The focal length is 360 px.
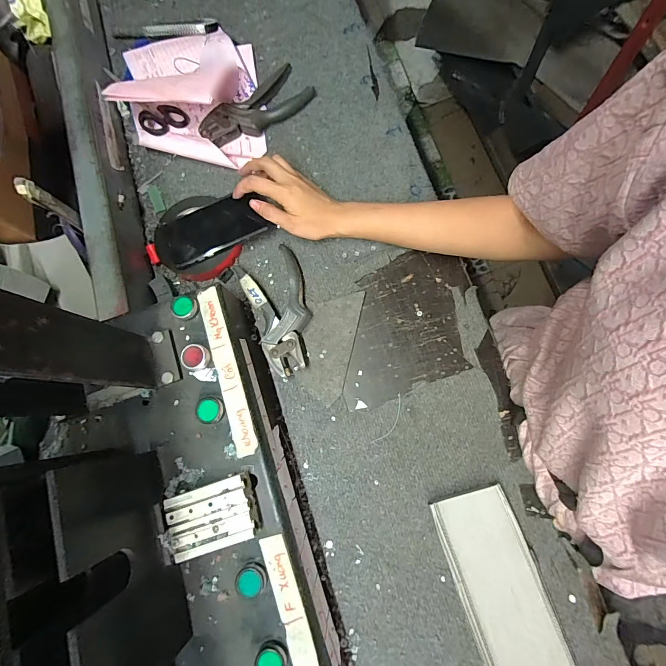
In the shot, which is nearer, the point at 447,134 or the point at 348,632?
the point at 348,632

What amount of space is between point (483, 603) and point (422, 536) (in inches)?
3.22

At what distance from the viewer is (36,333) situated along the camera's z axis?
25.6 centimetres

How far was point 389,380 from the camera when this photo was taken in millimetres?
461

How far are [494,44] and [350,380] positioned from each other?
1.18m

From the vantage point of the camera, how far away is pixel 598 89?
0.80 m

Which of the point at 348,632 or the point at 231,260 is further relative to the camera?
the point at 231,260

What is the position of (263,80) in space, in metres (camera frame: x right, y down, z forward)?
(-0.112, -0.404, 0.577)

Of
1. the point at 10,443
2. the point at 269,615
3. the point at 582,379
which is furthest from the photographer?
the point at 10,443

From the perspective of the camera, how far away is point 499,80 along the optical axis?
1198 mm

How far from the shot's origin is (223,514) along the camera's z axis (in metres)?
0.35

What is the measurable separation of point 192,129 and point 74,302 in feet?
0.99

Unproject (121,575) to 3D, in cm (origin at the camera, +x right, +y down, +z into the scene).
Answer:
(-17.3, 19.8, 29.4)

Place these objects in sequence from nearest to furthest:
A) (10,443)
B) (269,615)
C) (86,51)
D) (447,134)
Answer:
1. (269,615)
2. (10,443)
3. (86,51)
4. (447,134)

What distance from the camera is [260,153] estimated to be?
21.30 inches

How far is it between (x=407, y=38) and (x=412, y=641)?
210.3 centimetres

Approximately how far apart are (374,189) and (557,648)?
57.0 centimetres

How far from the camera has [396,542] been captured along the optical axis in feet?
1.38

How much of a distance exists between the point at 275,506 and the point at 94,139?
51.9 centimetres

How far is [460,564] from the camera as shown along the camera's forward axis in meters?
0.38

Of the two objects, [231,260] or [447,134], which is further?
[447,134]

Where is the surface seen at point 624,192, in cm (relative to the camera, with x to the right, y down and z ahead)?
(17.7, -8.6, 21.9)

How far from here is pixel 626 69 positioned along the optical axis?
73.7 centimetres
